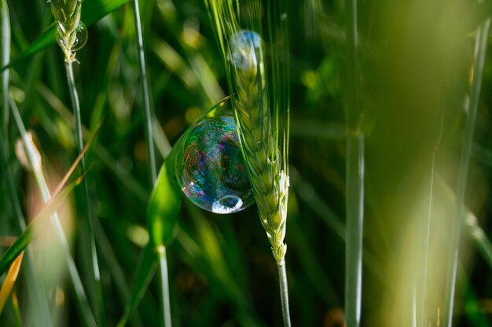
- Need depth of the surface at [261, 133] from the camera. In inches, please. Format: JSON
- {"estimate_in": 10.5}
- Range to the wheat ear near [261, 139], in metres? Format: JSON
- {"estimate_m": 0.269}
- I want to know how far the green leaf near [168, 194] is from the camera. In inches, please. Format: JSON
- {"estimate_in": 13.0}
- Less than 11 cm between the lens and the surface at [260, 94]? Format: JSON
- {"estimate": false}
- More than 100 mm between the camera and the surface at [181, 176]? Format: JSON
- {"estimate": true}
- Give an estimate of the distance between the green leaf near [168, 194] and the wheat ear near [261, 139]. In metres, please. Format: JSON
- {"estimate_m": 0.071}
